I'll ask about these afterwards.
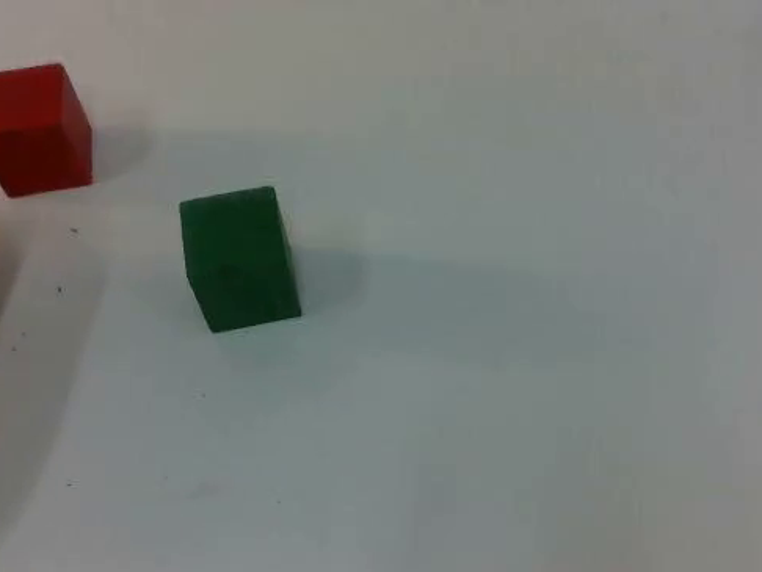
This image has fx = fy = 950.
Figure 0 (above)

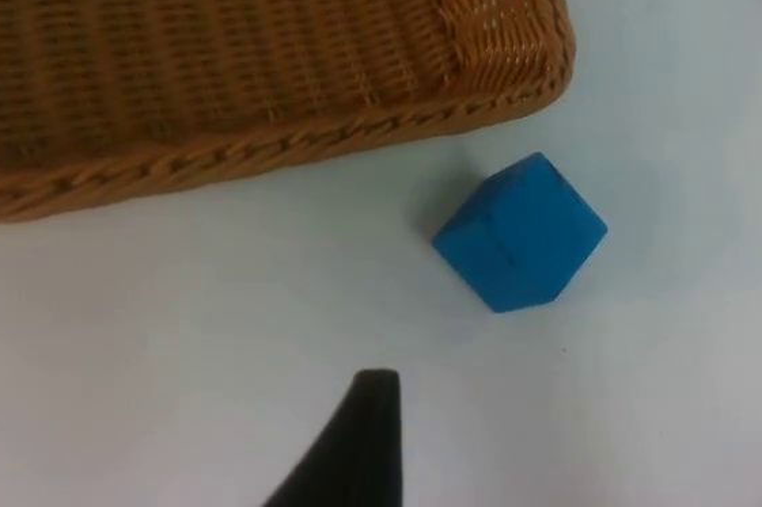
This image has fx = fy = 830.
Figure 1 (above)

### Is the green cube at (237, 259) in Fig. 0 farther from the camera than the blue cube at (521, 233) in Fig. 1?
Yes

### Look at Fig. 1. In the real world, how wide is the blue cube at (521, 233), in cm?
Roughly 6.8cm

